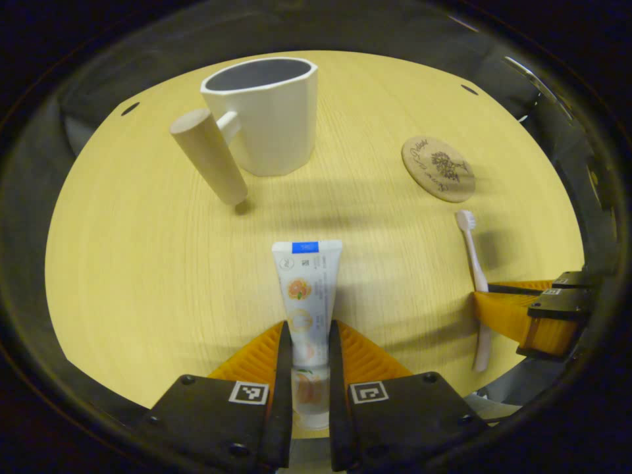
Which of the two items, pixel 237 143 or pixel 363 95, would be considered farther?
pixel 363 95

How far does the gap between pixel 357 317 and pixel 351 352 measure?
52 millimetres

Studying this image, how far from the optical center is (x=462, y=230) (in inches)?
6.87

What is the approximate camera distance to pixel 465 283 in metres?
0.160

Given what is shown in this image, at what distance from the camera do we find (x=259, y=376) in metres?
0.075

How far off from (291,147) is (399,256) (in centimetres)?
13.6

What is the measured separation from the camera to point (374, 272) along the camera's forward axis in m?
0.162

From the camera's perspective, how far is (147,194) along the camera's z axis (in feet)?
0.585

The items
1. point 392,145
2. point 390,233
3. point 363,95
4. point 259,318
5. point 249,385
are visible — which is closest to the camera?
point 249,385

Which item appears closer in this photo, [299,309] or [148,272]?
[299,309]

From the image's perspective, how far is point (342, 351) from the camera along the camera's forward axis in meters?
0.101

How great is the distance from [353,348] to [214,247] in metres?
0.140

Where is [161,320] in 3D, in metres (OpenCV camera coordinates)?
(-0.144, 0.089, 0.141)

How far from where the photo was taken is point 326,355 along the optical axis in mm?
116

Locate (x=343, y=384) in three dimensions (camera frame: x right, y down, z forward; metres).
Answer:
(0.013, 0.074, 0.070)

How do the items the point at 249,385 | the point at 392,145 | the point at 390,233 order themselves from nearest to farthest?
1. the point at 249,385
2. the point at 390,233
3. the point at 392,145

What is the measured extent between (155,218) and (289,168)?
0.494ft

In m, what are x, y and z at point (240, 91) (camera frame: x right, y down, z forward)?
(-0.043, -0.097, 0.088)

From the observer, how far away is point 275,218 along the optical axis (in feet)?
0.569

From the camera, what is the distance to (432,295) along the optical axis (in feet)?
0.514

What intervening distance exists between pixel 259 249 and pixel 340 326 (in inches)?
3.65

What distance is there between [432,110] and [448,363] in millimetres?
382
